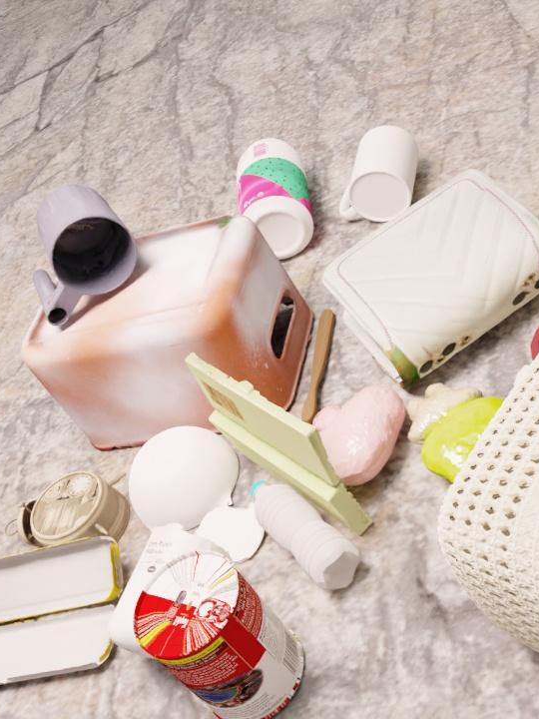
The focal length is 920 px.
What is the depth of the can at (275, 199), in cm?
113.6
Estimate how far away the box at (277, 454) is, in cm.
80.4
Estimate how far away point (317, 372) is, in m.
0.94
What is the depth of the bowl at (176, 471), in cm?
89.4
